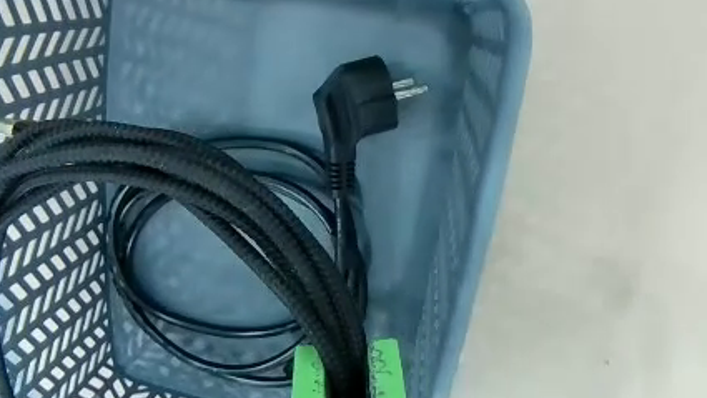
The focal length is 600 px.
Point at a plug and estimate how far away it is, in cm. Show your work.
Pixel: (358, 95)
Edge pixels: (318, 88), (375, 133)
Size in the image = √((375 − 318)² + (133 − 88)²) = 73 px
Physical size ≈ 3.4 cm
Distance from the camera = focal length × physical size ÷ size in the image = 600 × 3.4 ÷ 73 = 27.9 cm
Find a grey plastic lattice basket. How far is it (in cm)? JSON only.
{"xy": [207, 32], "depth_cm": 31.0}
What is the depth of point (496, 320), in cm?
34.7
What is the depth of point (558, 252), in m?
0.327
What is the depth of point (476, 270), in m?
0.198
